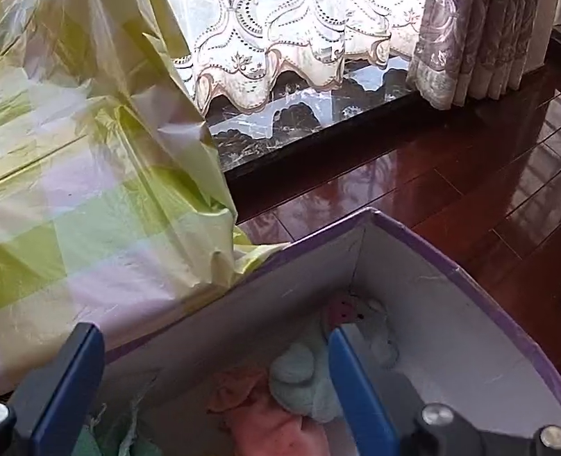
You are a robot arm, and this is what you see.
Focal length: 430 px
**How far apart are the spot at pixel x=359, y=22 and the spot at pixel x=289, y=316 in real space, point to point?**
961 mm.

**Camera-to-spot at pixel x=359, y=22 range?**
1041 mm.

**How far does the spot at pixel x=289, y=316 lie from the point of view of this shot?**
334 mm.

